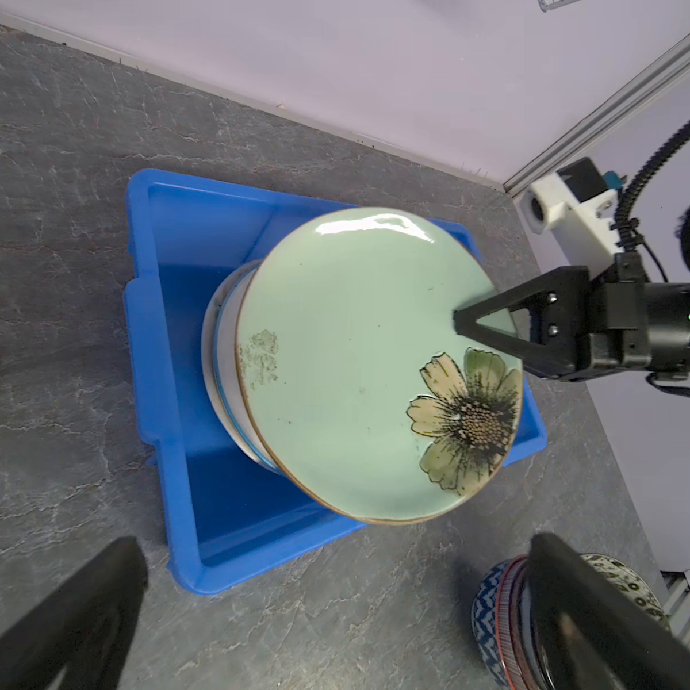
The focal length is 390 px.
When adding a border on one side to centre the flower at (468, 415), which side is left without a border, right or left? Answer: left
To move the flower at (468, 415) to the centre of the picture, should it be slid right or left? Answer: left
